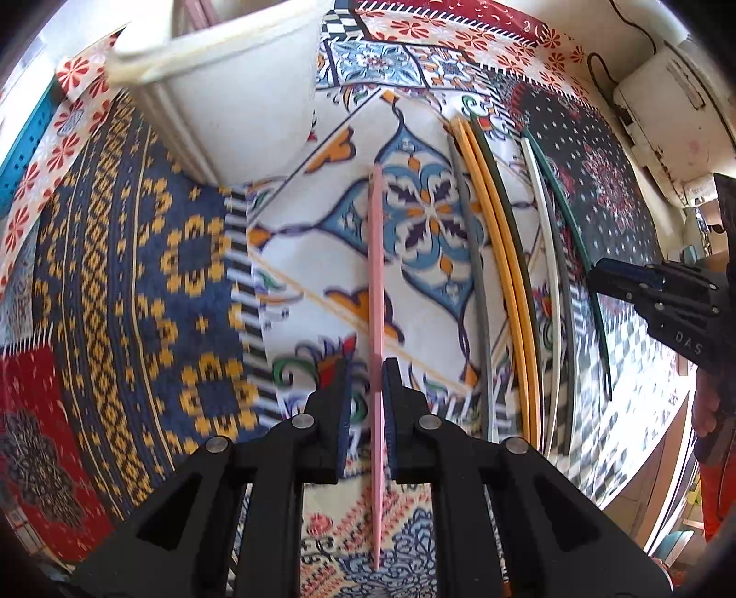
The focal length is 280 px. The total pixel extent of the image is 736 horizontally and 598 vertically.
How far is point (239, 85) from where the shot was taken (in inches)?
2.61

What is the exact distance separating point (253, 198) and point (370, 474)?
151 millimetres

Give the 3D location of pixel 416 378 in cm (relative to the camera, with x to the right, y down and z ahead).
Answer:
(2.3, 4.0, 13.2)

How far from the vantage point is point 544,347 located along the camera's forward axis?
0.493 feet

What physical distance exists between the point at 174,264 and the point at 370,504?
0.158 metres

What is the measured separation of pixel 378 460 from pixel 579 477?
181 millimetres

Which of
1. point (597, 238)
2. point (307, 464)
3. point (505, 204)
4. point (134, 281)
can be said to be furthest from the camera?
point (597, 238)

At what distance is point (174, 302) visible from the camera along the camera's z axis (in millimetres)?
115

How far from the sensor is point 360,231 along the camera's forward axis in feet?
0.451

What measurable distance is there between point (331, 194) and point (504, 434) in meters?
0.165

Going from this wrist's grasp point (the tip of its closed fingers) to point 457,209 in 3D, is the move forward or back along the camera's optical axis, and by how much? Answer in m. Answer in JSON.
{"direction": "forward", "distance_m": 0.020}

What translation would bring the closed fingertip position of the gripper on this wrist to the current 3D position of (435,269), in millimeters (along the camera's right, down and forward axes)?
(35, -48, 12)

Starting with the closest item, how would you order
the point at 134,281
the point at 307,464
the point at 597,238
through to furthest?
the point at 307,464 → the point at 134,281 → the point at 597,238

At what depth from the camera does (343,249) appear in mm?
135

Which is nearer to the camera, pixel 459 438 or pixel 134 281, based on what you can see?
pixel 459 438

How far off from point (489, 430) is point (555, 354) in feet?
0.216

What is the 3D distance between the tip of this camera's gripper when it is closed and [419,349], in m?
0.027

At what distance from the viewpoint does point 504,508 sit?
2.03 inches

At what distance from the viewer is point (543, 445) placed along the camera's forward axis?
14.1 cm

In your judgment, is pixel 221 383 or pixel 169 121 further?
pixel 221 383

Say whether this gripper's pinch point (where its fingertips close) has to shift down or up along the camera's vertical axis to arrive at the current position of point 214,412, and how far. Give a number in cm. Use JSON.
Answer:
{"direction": "down", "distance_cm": 2.0}

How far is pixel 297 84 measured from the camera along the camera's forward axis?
0.089 meters

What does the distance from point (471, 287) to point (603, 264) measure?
122mm

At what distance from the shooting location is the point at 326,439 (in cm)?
7.5

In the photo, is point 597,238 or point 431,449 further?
point 597,238

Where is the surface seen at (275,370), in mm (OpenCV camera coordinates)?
(-42, 33, 120)

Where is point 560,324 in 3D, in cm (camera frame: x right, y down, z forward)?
(12.7, 1.9, 15.5)
